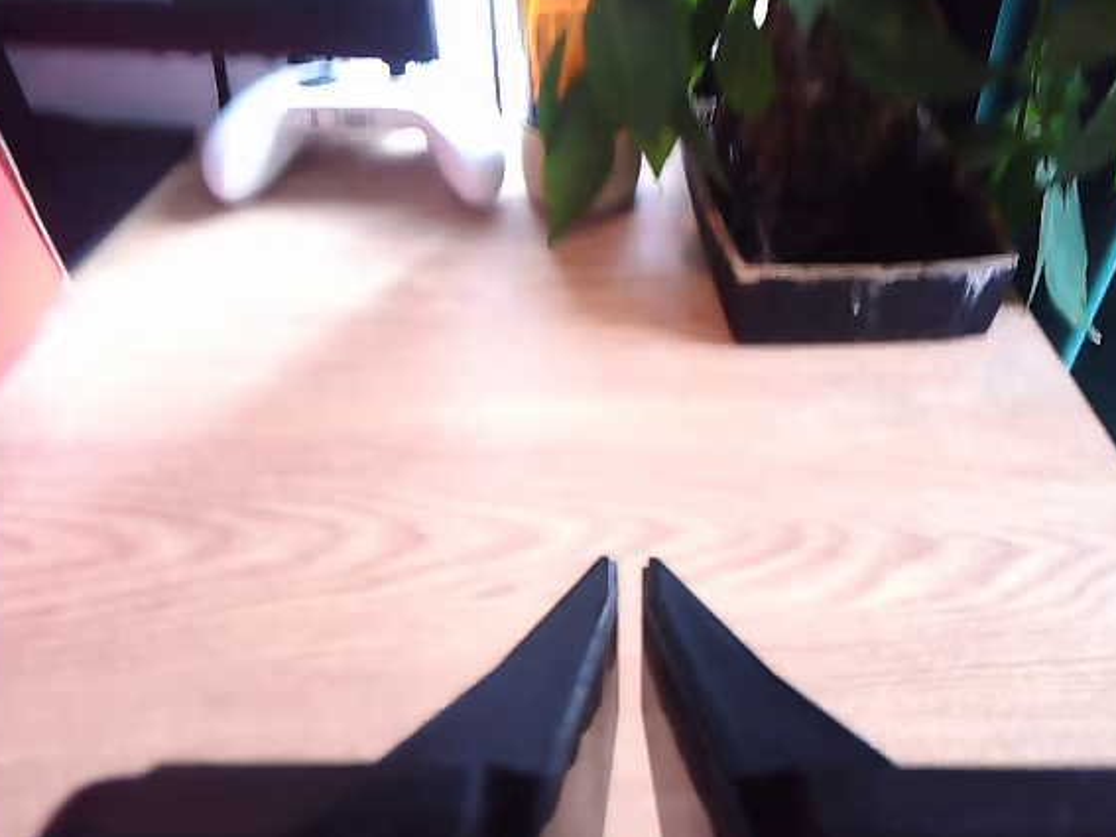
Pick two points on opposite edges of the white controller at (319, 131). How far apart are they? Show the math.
Physical size ≈ 15.3 cm
Endpoints: (209, 131), (499, 133)
Size in pixels = √((499 − 209)² + (133 − 131)²) = 290 px
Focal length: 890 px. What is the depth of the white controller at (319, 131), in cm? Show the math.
Depth = focal length × physical size ÷ size in pixels = 890 × 15.3 ÷ 290 = 47.0 cm
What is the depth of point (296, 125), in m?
0.486
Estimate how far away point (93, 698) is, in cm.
26.7
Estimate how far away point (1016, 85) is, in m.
0.451
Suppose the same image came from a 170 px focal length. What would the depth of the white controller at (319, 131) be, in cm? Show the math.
Depth = focal length × physical size ÷ size in pixels = 170 × 15.3 ÷ 290 = 9.0 cm
